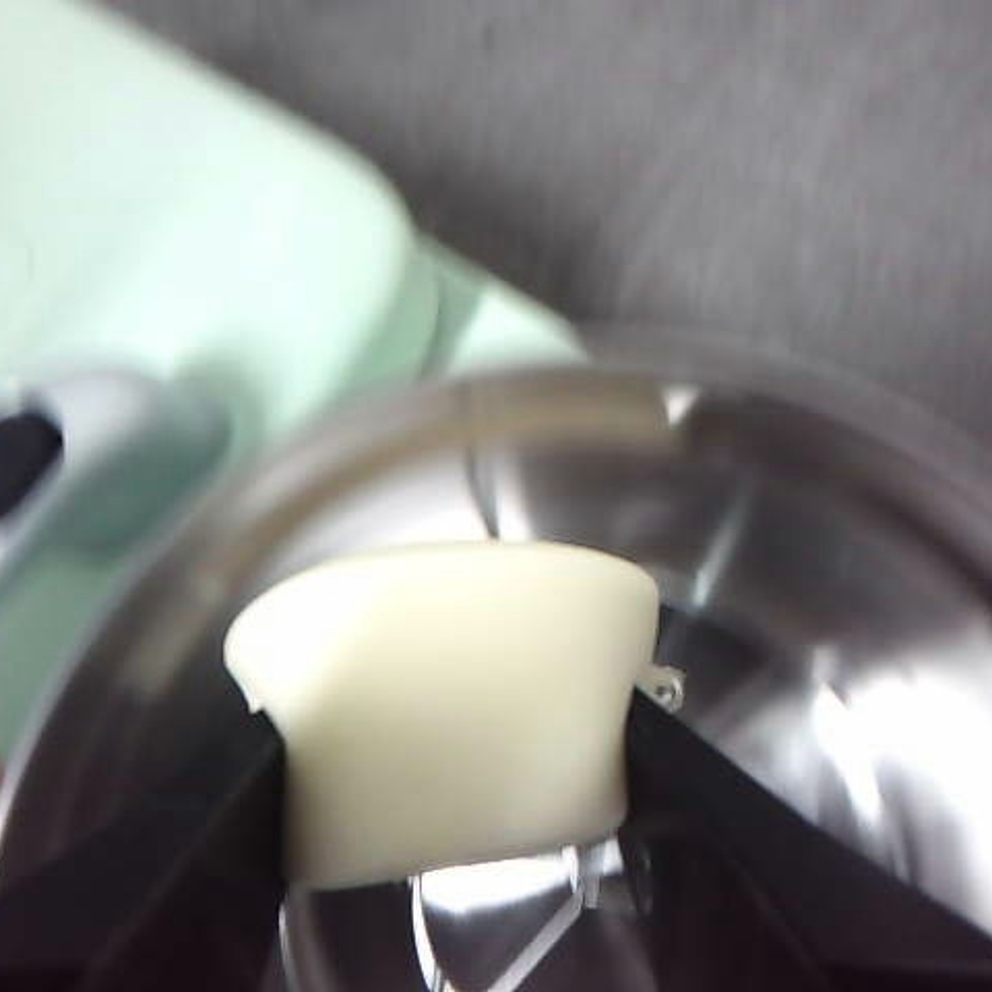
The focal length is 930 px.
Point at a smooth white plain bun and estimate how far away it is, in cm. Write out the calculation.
Position in the image: (439, 705)
Endpoints: (283, 735), (652, 665)
Apparent size = √((652 − 283)² + (735 − 665)²) = 376 px
Real size ≈ 4.5 cm
Distance from the camera = focal length × real size ÷ apparent size = 930 × 4.5 ÷ 376 = 11.1 cm
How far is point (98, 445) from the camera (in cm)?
15.3
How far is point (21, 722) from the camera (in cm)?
18.0
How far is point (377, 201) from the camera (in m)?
0.196
